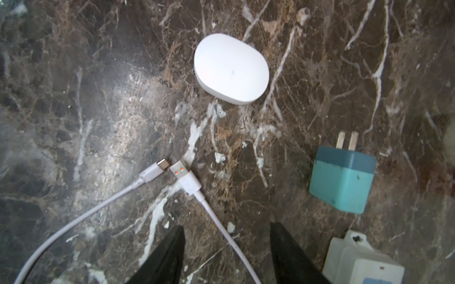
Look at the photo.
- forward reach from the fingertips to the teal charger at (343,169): 4.3 cm
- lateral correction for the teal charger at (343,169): right
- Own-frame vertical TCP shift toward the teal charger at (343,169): up
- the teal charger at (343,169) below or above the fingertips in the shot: above
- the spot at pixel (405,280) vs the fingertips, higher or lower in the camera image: lower
